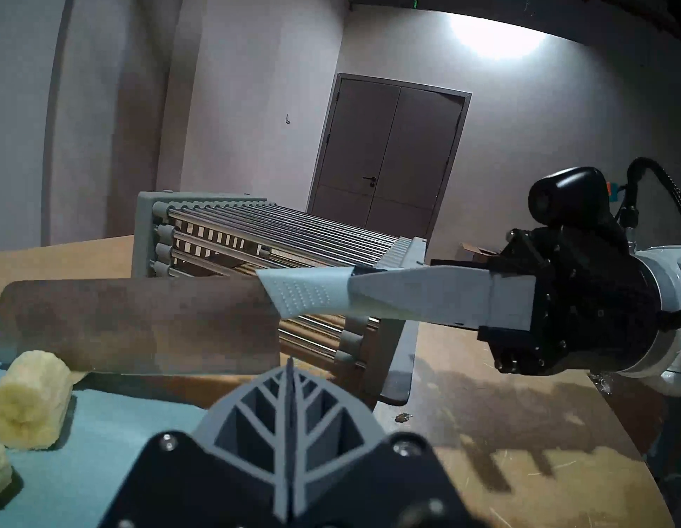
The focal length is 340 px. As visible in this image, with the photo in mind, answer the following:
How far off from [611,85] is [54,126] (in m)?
4.817

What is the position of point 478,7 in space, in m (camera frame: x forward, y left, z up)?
(3.907, -1.760, 3.144)

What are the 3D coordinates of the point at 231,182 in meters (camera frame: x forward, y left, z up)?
(2.247, 0.722, 0.558)

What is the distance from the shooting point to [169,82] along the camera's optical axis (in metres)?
1.700

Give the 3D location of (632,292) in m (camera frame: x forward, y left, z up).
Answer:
(0.156, -0.143, -0.012)

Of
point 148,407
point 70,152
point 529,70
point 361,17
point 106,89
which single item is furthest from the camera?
point 361,17

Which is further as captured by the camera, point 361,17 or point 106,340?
point 361,17

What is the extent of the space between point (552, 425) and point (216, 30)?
217.9cm

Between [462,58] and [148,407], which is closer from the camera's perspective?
[148,407]

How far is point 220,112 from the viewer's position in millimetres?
1943

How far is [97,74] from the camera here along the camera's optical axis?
51.22 inches

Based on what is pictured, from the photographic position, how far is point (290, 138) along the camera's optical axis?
11.312 feet

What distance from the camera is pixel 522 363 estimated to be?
175 mm

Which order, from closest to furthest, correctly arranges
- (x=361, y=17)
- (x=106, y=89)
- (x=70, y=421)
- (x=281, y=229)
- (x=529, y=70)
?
(x=70, y=421) → (x=281, y=229) → (x=106, y=89) → (x=529, y=70) → (x=361, y=17)

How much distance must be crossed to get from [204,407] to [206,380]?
0.025 meters

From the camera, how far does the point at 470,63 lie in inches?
144.57

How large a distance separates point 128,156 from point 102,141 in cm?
17.4

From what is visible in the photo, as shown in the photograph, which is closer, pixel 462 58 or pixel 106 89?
pixel 106 89

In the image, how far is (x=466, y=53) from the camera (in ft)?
12.024

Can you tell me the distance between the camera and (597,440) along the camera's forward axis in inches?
9.69

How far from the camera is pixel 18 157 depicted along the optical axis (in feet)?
3.041

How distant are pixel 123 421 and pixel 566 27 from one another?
17.482ft

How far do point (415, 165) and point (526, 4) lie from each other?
249.6 centimetres
